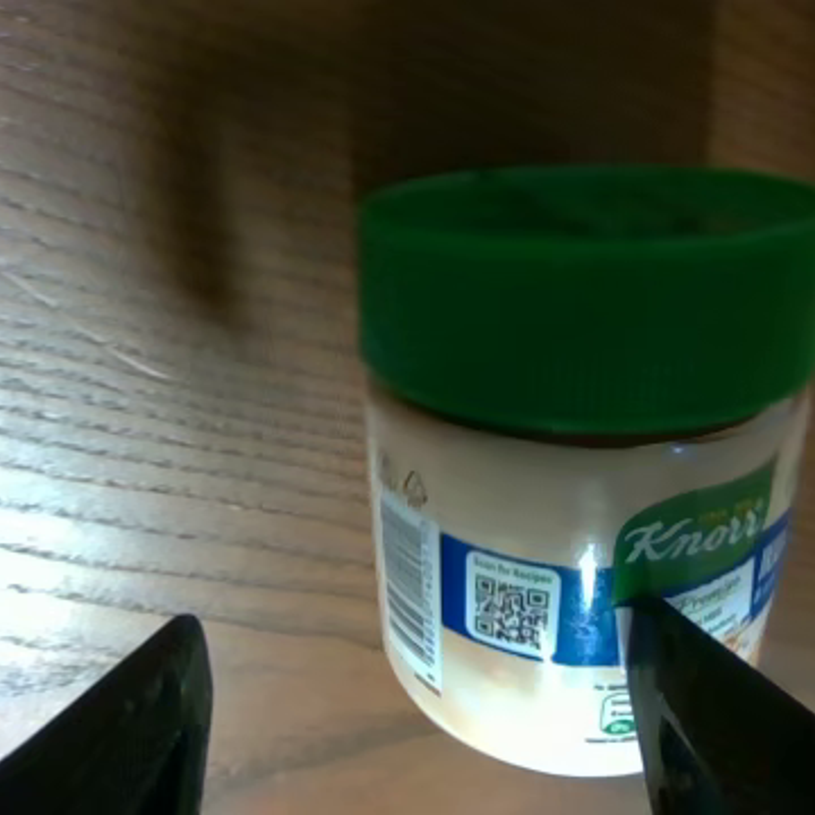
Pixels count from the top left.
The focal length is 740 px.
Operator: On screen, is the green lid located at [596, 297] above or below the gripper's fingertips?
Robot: above
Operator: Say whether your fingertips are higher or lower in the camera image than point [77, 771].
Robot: higher
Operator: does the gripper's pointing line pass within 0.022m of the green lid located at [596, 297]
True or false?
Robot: false
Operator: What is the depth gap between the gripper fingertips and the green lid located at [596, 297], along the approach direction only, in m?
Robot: approx. 0.013m
